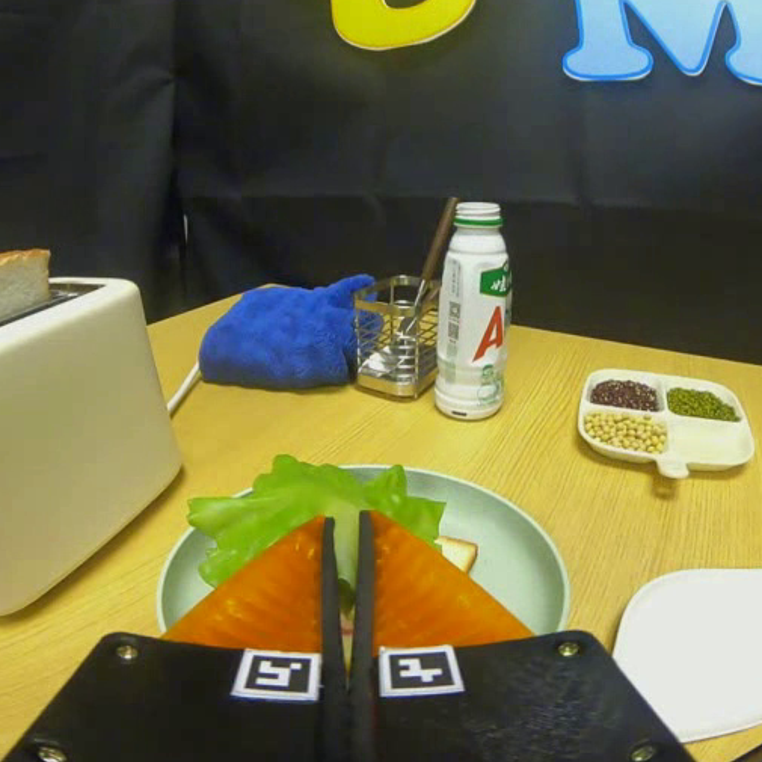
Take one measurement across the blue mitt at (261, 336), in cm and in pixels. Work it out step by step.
Real size ≈ 16.2 cm
Edges: (201, 341), (353, 330)
Size in the image = √((353 − 201)² + (341 − 330)²) = 152 px
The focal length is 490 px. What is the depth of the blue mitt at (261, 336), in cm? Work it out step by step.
Distance = focal length × real size / size in the image = 490 × 16.2 / 152 = 52.2 cm
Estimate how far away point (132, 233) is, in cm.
96.4
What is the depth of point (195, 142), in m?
0.928
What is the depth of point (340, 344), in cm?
48.2
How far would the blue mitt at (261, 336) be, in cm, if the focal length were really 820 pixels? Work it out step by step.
Distance = focal length × real size / size in the image = 820 × 16.2 / 152 = 87.4 cm
